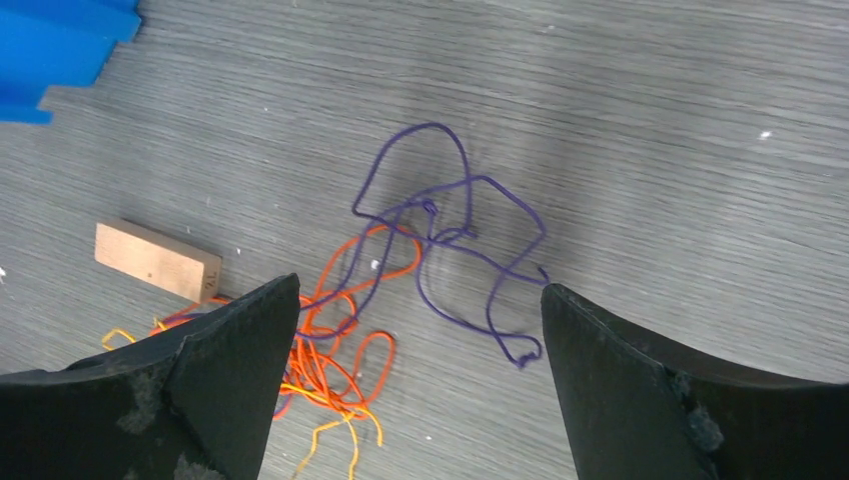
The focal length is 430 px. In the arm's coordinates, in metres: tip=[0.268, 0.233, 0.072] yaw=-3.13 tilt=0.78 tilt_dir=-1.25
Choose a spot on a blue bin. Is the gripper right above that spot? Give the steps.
Blue bin: pixel (60, 34)
Where the gripper would land: (457, 259)
Gap right in the picture ~ -0.188 m
Gap up in the picture ~ 0.107 m
Picture right, in the arm's axes = (cos(yaw), sin(yaw)) = (cos(-3.13), sin(-3.13)) = (-1.000, -0.012)
Picture up, in the arm's axes = (-sin(yaw), cos(yaw)) = (0.012, -1.000)
Move = gap right * picture right + gap up * picture up = -0.188 * (-1.000, -0.012) + 0.107 * (0.012, -1.000) = (0.189, -0.105) m
Target = tip + move = (0.268, 0.233) + (0.189, -0.105) = (0.457, 0.128) m
Length of the move = sqrt(0.189**2 + (-0.105)**2) = 0.216 m
Lined up (within 0.02 m)? 0.216 >= 0.02, so no
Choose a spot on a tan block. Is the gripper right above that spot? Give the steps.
Tan block: pixel (136, 250)
Where the gripper would land: (457, 259)
Gap right in the picture ~ -0.180 m
Gap up in the picture ~ -0.001 m
Picture right, in the arm's axes = (cos(yaw), sin(yaw)) = (cos(-3.13), sin(-3.13)) = (-1.000, -0.012)
Picture up, in the arm's axes = (-sin(yaw), cos(yaw)) = (0.012, -1.000)
Move = gap right * picture right + gap up * picture up = -0.180 * (-1.000, -0.012) + (-0.001) * (0.012, -1.000) = (0.180, 0.003) m
Target = tip + move = (0.268, 0.233) + (0.180, 0.003) = (0.448, 0.236) m
Length of the move = sqrt(0.180**2 + 0.003**2) = 0.180 m
Lined up (within 0.02 m)? 0.180 >= 0.02, so no
